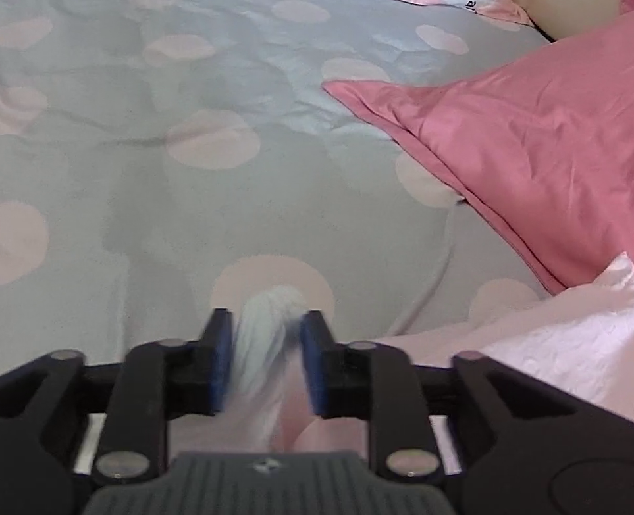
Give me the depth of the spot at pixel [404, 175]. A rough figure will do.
16 inches
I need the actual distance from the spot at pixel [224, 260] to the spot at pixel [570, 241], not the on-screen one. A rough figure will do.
10 inches
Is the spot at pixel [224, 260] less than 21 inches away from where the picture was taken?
Yes
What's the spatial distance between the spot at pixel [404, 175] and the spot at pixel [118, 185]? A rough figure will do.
9 inches
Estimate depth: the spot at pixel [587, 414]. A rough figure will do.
3 inches
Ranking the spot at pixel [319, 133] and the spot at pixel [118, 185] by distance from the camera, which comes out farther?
The spot at pixel [319, 133]
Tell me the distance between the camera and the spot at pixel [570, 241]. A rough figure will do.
14 inches
